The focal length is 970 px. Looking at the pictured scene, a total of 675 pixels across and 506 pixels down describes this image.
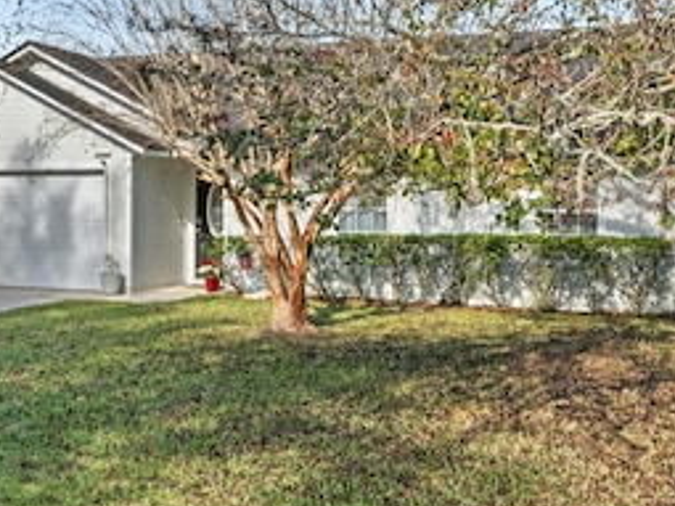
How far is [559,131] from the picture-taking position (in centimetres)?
480

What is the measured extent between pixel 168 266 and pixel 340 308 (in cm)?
415

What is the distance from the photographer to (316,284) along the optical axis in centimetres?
1641

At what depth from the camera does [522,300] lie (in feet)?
50.9

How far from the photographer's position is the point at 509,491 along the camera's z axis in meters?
5.83

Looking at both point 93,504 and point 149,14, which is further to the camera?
point 149,14

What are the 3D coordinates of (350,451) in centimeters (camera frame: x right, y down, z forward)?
(6, 129, 650)

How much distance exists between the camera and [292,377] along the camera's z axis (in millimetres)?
9061

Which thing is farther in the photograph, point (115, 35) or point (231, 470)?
point (115, 35)

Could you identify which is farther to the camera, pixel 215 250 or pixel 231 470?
pixel 215 250

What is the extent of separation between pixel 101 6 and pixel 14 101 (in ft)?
20.1

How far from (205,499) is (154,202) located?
40.4 feet

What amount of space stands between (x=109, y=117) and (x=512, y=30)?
11.8m

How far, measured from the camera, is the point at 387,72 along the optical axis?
6.54 meters

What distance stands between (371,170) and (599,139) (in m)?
5.33

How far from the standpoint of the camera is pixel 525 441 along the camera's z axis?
23.1 feet

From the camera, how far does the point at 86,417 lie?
280 inches

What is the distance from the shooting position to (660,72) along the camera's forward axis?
4.94 m

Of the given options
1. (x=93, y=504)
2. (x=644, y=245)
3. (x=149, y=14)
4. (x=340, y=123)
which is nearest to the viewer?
(x=93, y=504)

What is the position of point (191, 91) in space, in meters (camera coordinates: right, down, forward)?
(-1.71, -1.89, 11.14)

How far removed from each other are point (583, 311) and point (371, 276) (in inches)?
127

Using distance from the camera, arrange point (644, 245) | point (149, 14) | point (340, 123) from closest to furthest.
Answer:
point (340, 123), point (149, 14), point (644, 245)

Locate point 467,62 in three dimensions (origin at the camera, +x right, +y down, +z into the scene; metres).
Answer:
(0.74, -1.12, 5.81)
